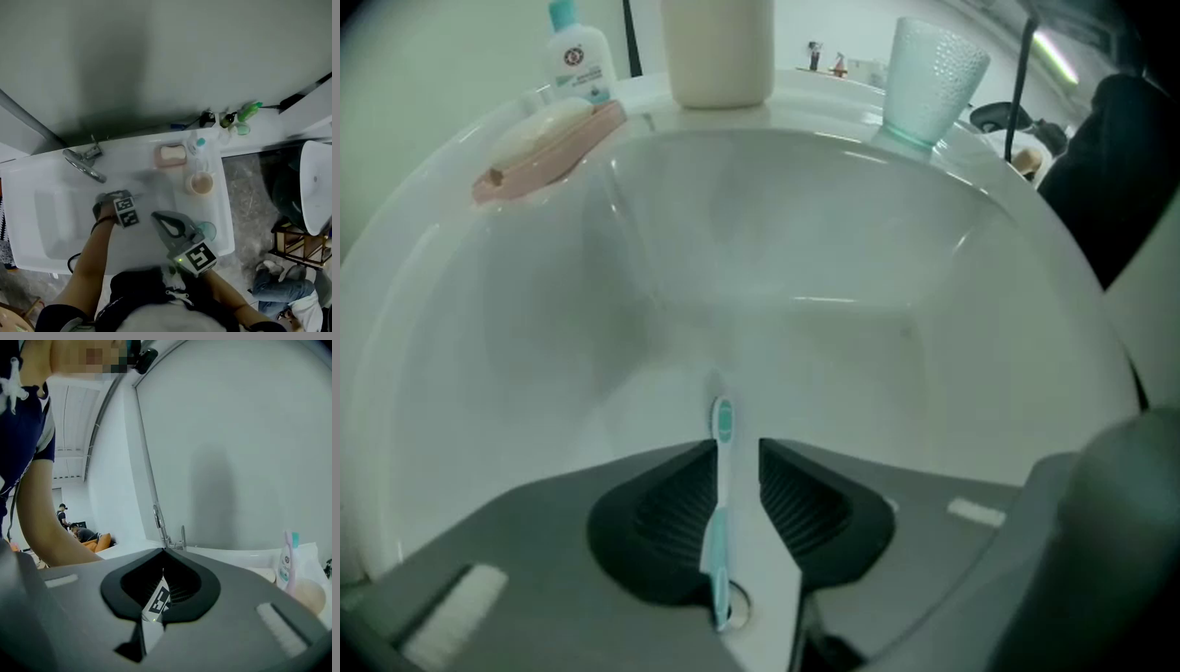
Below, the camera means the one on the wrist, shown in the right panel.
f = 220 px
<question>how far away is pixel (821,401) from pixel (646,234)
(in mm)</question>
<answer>171 millimeters</answer>
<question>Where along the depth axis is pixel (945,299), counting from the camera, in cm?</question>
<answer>16.9 centimeters</answer>
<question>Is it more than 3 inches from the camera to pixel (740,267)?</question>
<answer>yes</answer>
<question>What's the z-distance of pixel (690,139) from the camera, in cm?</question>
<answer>9.7 centimeters</answer>
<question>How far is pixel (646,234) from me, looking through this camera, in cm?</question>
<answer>12.9 centimeters</answer>
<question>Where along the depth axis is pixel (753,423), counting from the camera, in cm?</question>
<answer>15.1 centimeters</answer>
